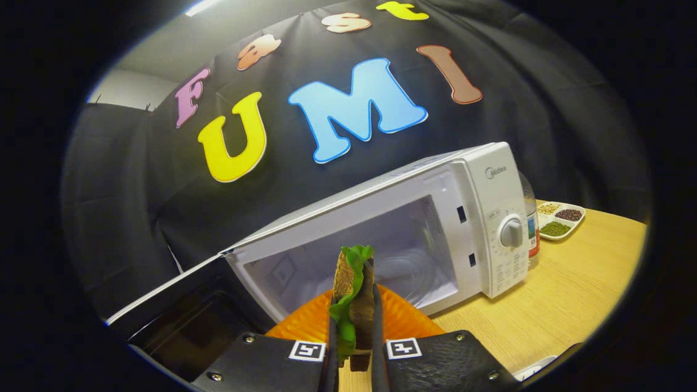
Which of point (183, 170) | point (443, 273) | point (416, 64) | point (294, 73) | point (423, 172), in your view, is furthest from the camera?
point (183, 170)

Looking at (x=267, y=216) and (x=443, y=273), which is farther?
(x=267, y=216)

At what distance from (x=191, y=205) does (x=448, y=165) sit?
81.0cm

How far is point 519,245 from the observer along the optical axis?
0.172m

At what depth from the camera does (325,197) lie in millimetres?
557

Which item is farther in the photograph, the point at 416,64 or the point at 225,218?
the point at 225,218

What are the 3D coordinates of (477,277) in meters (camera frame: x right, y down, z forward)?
(0.178, 0.125, 0.216)

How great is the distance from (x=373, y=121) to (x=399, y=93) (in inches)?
5.12

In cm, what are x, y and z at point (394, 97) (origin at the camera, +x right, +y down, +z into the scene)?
(12.5, -32.4, 50.0)

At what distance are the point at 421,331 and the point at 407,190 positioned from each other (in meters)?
0.164

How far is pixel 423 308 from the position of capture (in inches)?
9.26

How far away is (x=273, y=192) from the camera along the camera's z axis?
570mm

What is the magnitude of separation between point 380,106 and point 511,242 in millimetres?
490

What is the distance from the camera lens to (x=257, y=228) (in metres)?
0.588

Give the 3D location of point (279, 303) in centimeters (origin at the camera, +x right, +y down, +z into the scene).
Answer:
(-11.2, 19.3, 26.4)

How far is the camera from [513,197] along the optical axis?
172 millimetres

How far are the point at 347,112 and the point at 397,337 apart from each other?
56.6cm

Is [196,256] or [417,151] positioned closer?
[417,151]

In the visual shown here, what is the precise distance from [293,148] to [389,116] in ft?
0.939

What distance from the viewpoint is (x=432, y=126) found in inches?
19.84

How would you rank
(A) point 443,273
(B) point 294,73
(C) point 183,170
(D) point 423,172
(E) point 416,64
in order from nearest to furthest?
1. (D) point 423,172
2. (A) point 443,273
3. (E) point 416,64
4. (B) point 294,73
5. (C) point 183,170

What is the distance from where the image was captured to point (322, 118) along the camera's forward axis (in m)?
0.530

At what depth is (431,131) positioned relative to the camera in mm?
506
